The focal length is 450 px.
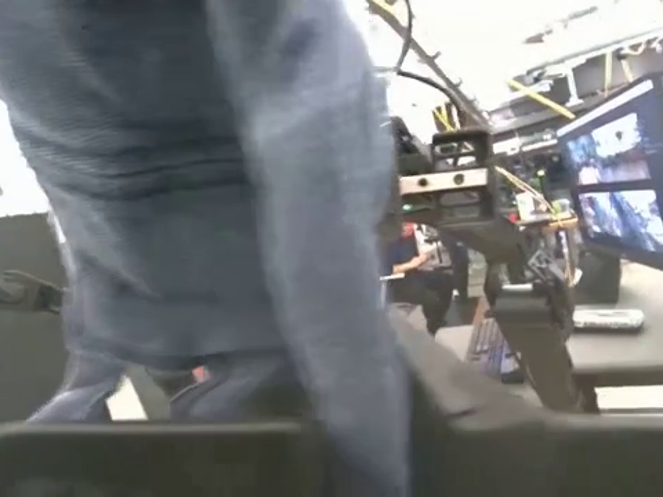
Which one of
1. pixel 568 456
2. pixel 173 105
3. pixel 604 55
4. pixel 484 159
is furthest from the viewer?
pixel 604 55

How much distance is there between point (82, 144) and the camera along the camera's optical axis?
10.0 centimetres

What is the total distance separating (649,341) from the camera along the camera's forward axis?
927 millimetres

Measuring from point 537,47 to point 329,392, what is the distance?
19.206 ft

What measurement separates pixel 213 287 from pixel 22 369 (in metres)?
2.380

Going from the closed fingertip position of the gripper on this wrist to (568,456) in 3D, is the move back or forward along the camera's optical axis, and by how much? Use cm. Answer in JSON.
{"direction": "back", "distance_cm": 6.9}

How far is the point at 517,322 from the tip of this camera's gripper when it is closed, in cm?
46.2

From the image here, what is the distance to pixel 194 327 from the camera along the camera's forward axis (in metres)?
0.113

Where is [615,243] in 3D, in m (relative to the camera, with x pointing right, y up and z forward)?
(0.690, 0.012, 1.095)

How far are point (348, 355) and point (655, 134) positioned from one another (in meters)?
0.962

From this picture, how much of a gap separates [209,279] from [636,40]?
238.40 inches

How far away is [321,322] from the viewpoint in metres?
0.070

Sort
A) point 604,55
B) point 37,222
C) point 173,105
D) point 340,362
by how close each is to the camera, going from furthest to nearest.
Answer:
point 604,55 → point 37,222 → point 173,105 → point 340,362

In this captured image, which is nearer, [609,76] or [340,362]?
[340,362]

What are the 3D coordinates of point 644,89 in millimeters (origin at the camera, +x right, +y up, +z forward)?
(558, 285, 803)

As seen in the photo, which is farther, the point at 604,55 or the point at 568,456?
the point at 604,55

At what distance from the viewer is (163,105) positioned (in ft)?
0.313

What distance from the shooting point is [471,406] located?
0.062 m

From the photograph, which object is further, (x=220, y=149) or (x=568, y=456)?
(x=220, y=149)

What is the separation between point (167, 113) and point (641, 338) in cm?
111.9

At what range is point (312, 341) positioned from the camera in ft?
0.229

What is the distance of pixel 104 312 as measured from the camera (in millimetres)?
115

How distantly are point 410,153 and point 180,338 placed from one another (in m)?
0.190

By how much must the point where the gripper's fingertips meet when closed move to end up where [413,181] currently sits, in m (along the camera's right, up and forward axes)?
(0.038, 0.057, 0.145)

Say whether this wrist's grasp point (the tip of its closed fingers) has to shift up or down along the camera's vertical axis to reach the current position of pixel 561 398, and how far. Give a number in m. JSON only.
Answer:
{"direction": "down", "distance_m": 0.162}

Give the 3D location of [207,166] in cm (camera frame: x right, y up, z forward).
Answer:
(-2.9, 1.9, 10.3)

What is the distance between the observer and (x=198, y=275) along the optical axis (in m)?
0.110
